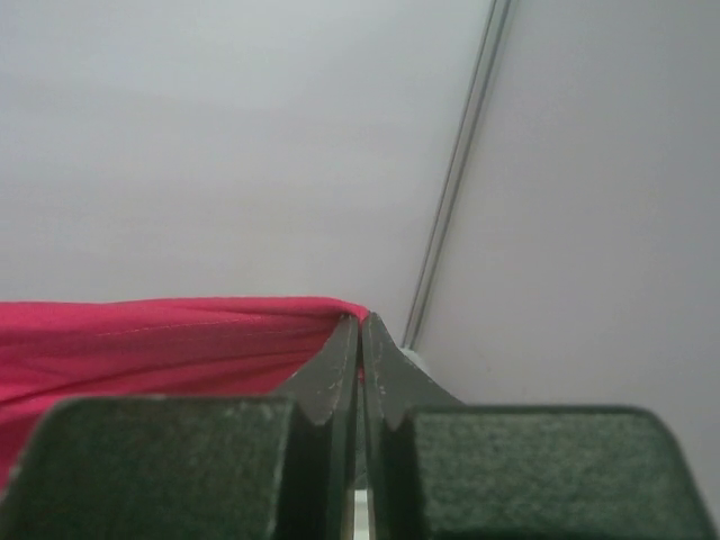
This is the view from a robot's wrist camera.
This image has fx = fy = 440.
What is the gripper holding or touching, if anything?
A pinkish-red cloth

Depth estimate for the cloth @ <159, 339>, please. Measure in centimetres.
16.0cm.

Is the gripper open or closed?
The gripper is closed, with its fingertips pinched together.

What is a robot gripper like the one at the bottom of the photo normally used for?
It is normally used for grasping and moving objects.

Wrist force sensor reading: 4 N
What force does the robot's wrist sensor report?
The wrist sensor reports a force of 4 N.

